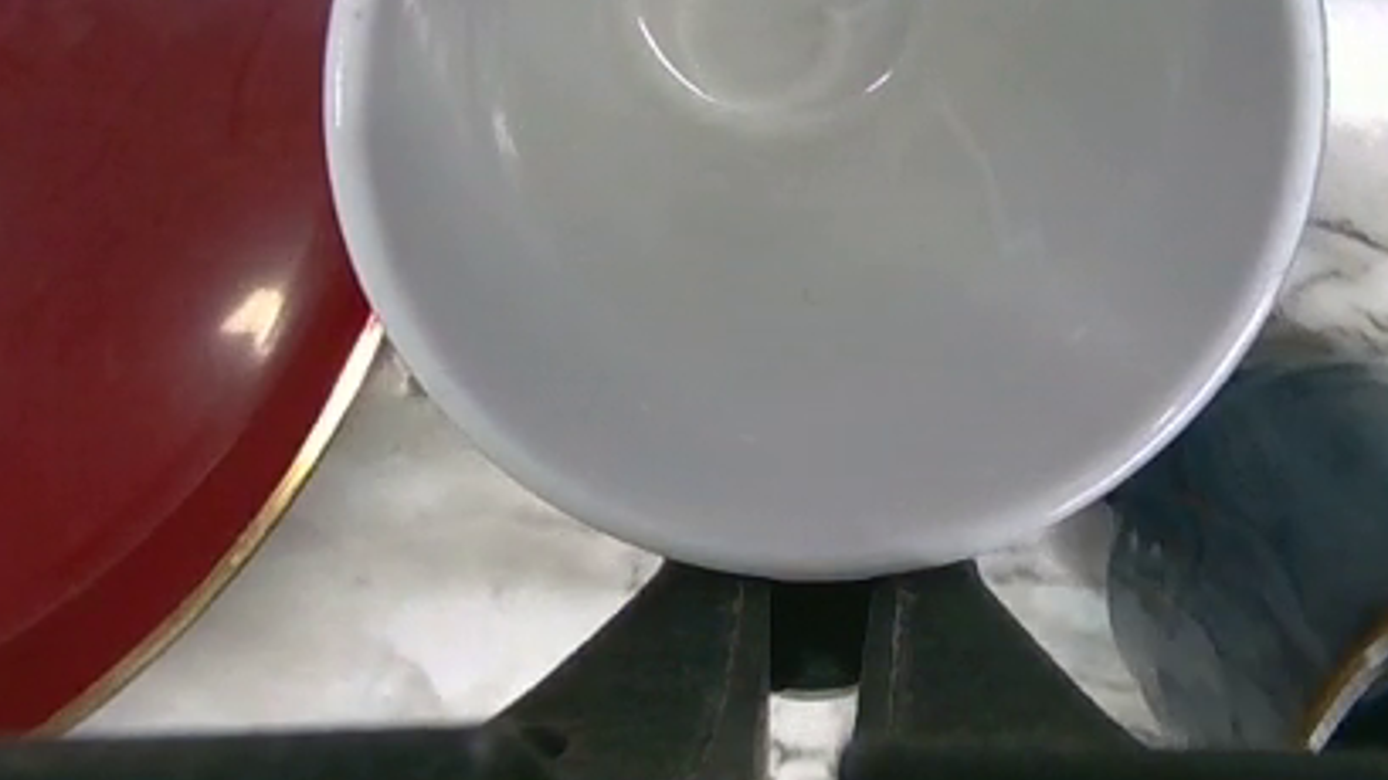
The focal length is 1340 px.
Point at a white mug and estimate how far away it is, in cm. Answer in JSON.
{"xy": [826, 96], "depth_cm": 16.1}
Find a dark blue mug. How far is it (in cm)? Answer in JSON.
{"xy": [1352, 568], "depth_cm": 14.8}
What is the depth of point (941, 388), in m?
0.12
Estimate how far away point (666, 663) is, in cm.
9.0
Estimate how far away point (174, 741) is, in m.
0.04
